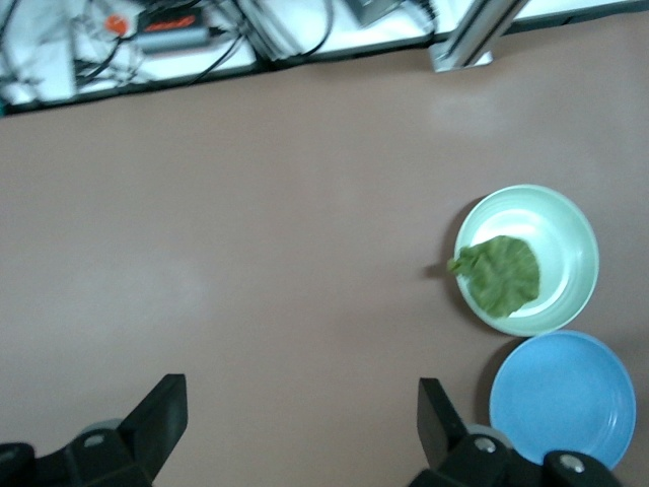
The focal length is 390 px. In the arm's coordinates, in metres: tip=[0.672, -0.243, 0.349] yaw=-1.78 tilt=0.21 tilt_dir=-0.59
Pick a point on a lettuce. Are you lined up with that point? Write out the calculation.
Lettuce: pixel (499, 266)
Where the gripper would land: (300, 324)
Error right in the image ~ 0.266 m
Error up in the image ~ 0.070 m
Image right, in the arm's axes = (cos(yaw), sin(yaw)) = (cos(-1.78), sin(-1.78)) = (-0.208, -0.978)
Image up, in the arm's axes = (-sin(yaw), cos(yaw)) = (0.978, -0.208)
Move = error right * image right + error up * image up = 0.266 * (-0.208, -0.978) + 0.070 * (0.978, -0.208) = (0.013, -0.275) m
Goal = tip + move = (0.672, -0.243) + (0.013, -0.275) = (0.685, -0.518) m
Distance to move = sqrt(0.013**2 + (-0.275)**2) = 0.275 m
Lined up (within 0.02 m)? 0.275 >= 0.02, so no
